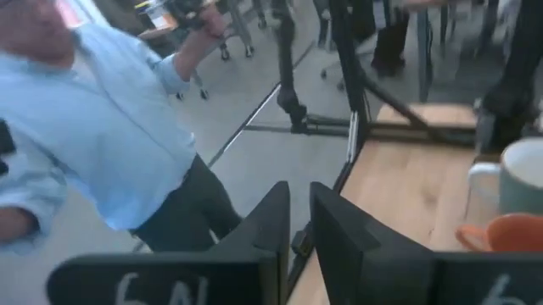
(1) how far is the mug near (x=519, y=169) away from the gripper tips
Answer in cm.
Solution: 45.0 centimetres
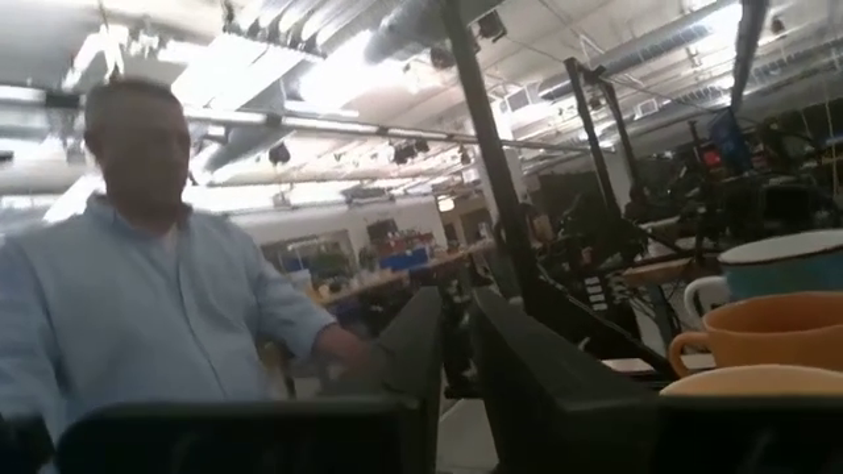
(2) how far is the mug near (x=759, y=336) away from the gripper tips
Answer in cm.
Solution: 24.6 centimetres
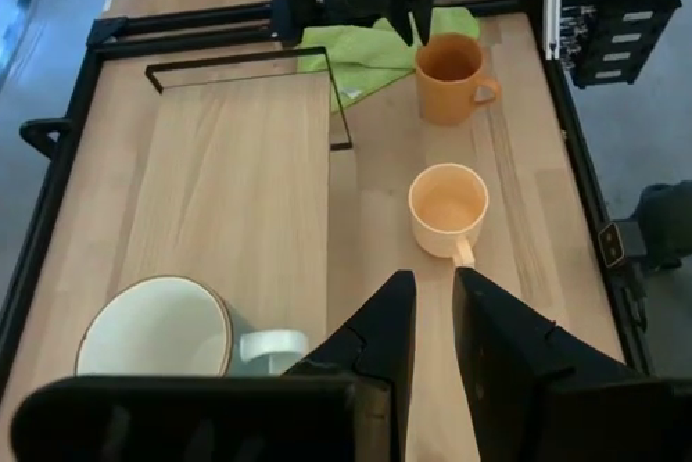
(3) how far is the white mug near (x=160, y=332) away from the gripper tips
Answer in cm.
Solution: 25.7 centimetres
